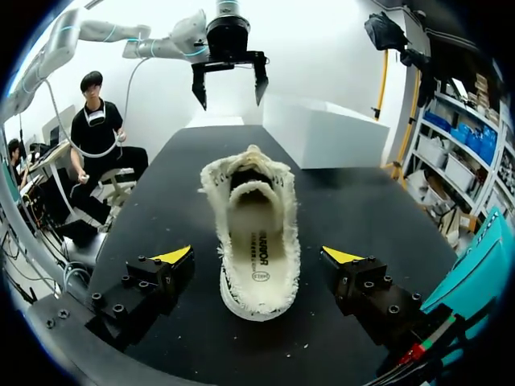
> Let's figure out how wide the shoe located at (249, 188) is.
It's about 6.9 cm across.
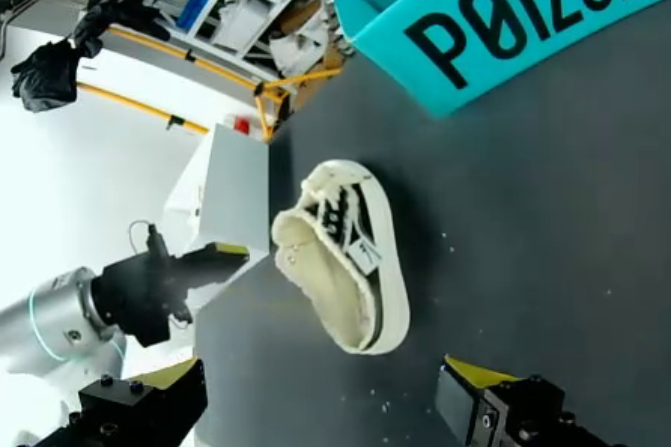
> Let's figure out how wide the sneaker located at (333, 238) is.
It's about 12.5 cm across.
